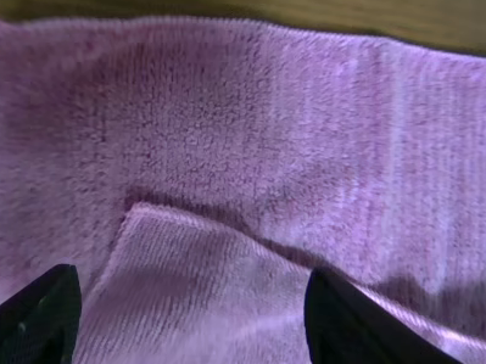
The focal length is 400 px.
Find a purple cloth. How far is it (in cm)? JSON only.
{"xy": [363, 149], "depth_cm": 19.4}
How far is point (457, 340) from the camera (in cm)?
22.2
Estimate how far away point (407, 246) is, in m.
0.210
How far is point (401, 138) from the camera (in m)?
0.204
